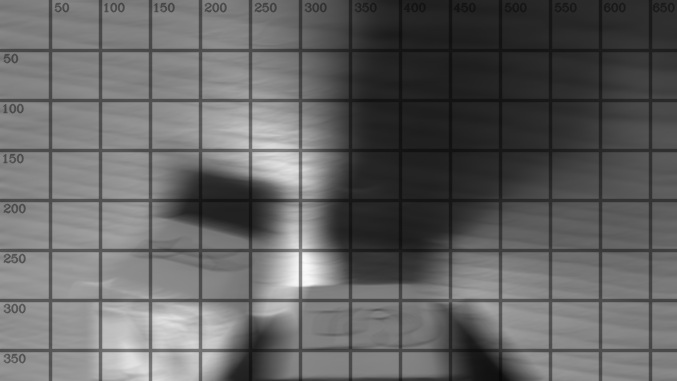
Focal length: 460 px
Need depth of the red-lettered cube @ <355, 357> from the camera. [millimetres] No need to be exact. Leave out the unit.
77
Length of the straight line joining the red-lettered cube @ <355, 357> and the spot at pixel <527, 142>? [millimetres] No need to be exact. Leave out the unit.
59
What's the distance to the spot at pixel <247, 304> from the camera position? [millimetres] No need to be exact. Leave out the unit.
105
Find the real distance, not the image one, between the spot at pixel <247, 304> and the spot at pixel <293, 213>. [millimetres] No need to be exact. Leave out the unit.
24
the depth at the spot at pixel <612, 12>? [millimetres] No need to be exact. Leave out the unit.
89
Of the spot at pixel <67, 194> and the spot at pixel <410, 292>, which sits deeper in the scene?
spot at pixel <67, 194>
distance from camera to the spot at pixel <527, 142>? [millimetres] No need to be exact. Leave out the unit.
101
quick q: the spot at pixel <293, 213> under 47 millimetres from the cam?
No
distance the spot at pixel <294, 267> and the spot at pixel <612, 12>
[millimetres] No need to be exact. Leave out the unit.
92
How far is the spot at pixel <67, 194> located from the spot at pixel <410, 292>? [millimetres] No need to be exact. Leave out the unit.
92
